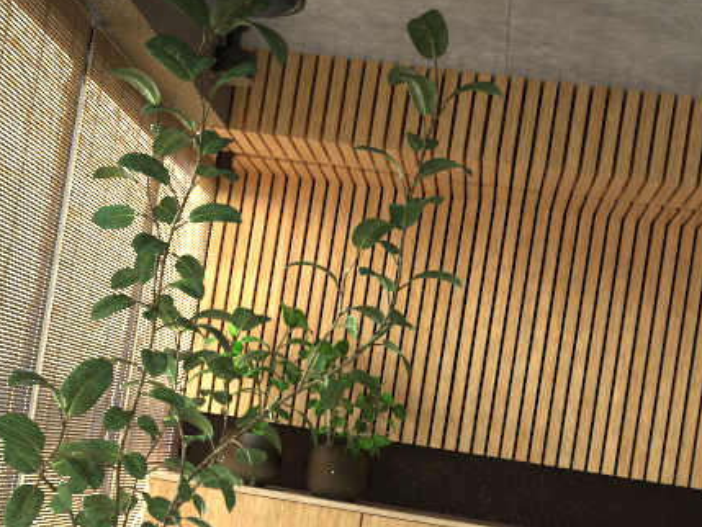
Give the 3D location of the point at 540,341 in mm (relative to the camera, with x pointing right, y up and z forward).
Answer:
(1062, -442, 8248)

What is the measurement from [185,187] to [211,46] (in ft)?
3.70

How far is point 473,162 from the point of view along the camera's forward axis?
735cm

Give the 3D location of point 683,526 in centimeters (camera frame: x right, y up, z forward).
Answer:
(187, -148, 824)

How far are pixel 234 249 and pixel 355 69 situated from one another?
1.73 meters

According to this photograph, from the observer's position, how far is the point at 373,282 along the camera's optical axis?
8381 mm

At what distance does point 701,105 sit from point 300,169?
2212 mm

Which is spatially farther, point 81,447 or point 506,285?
point 506,285

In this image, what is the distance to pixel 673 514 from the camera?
27.1 ft

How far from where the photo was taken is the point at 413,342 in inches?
327

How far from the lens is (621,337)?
8.41 m

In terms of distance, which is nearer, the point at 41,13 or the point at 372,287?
the point at 41,13

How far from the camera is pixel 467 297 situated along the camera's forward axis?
8526mm

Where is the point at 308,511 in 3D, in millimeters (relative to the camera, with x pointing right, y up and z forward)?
(-224, -1314, 7630)

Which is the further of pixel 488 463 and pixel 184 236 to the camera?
pixel 488 463

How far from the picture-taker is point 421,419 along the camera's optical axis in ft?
27.1

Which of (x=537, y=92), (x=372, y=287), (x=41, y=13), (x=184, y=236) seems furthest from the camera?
(x=372, y=287)

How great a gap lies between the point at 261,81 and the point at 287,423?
2042 mm

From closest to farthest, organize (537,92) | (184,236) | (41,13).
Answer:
(41,13) → (537,92) → (184,236)

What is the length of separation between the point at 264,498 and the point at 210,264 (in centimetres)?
153

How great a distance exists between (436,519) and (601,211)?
196 centimetres

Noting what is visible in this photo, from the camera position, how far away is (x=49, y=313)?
5663 millimetres

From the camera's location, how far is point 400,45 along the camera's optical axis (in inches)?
277
